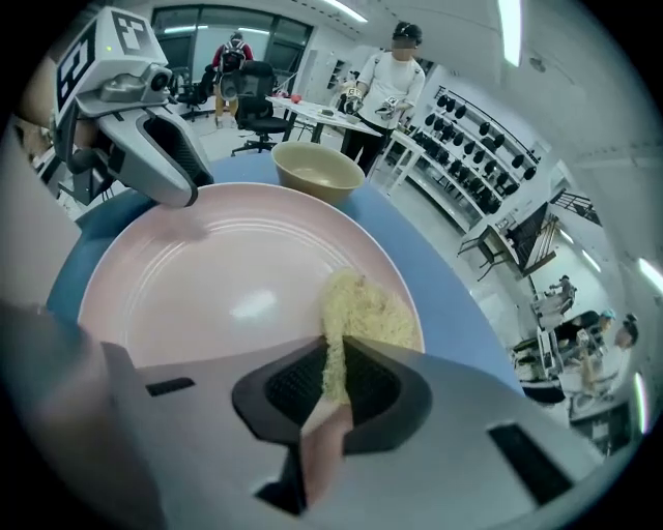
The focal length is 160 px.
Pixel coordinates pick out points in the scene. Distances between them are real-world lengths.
[request] Distance of the spot at pixel (255, 128) relative to the spot at pixel (476, 269)? Use a full sentence.
[reply] The real-world distance between the spot at pixel (476, 269) and the spot at pixel (255, 128) is approximately 3443 mm.
[request] Distance of the spot at pixel (323, 188) relative to the spot at pixel (199, 340)? Use a full sentence.
[reply] The real-world distance between the spot at pixel (199, 340) and the spot at pixel (323, 188) is approximately 159 mm.
[request] Distance of the spot at pixel (244, 286) relative to the spot at pixel (311, 166)? Use a full sentence.
[reply] The real-world distance between the spot at pixel (311, 166) and the spot at pixel (244, 286) is approximately 189 mm.
[request] the depth at the spot at pixel (323, 188)? Use a full sentence.
[reply] Looking through the camera, the spot at pixel (323, 188) is about 140 mm away.
[request] If you measured from the camera, how much farther would the spot at pixel (255, 128) be than the spot at pixel (199, 340)? Use a full sentence.
[reply] The offset in depth of the spot at pixel (255, 128) relative to the spot at pixel (199, 340) is 1052 mm.
[request] How far does the camera sit from the spot at pixel (244, 286)? Use a full sentence.
[reply] The camera sees the spot at pixel (244, 286) at a depth of 110 mm.
[request] Given the spot at pixel (401, 196) and the spot at pixel (311, 166), return the one closer to the camera. Use a full sentence.
[reply] Between the spot at pixel (401, 196) and the spot at pixel (311, 166), the one that comes first in depth is the spot at pixel (311, 166).
[request] Tell me the distance between the camera and the spot at pixel (476, 269). Use a full sentence.
[reply] The spot at pixel (476, 269) appears at a camera distance of 2015 mm.
